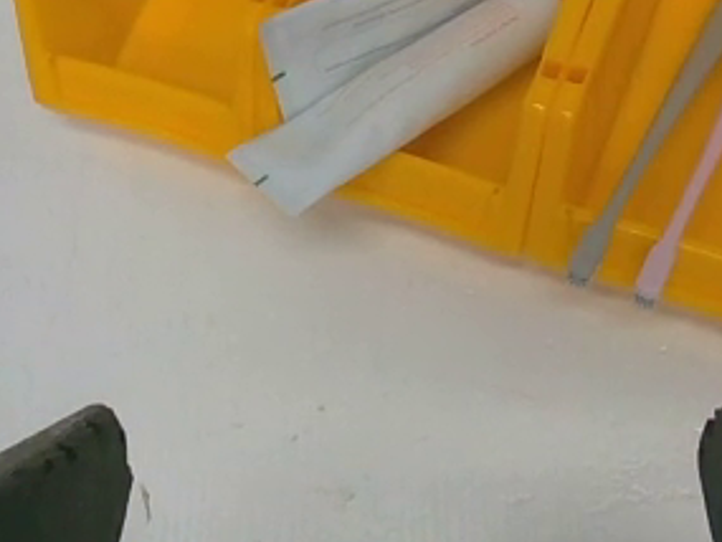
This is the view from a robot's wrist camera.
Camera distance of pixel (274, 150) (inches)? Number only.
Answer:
15.4
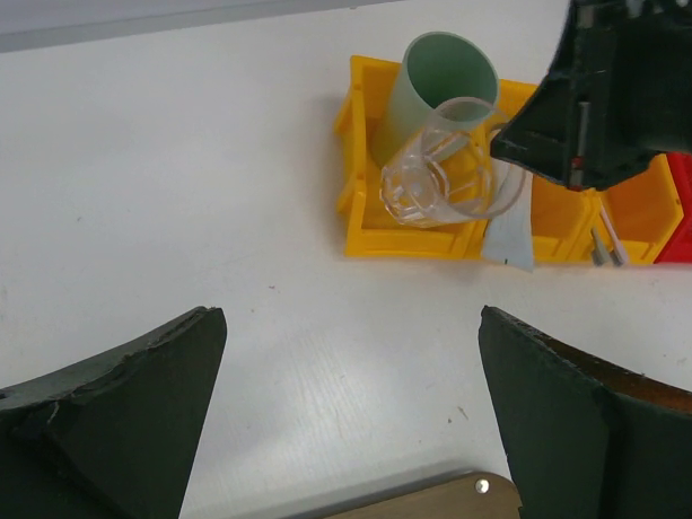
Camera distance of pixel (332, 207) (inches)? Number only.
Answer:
17.5
